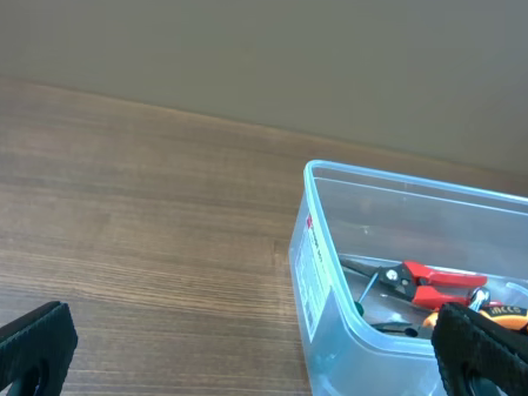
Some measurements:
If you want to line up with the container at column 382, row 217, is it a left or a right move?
Right

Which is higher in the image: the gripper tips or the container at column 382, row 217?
The container at column 382, row 217

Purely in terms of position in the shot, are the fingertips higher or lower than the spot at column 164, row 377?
Higher

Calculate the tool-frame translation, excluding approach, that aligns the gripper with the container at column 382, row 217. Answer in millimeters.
121 mm right, 118 mm down

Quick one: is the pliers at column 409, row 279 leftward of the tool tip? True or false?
False

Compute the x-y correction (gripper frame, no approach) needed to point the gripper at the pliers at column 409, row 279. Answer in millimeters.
146 mm right, 168 mm down

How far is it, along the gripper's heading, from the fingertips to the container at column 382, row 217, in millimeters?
Around 247 mm

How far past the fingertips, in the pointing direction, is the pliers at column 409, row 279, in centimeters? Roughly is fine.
Around 22 cm

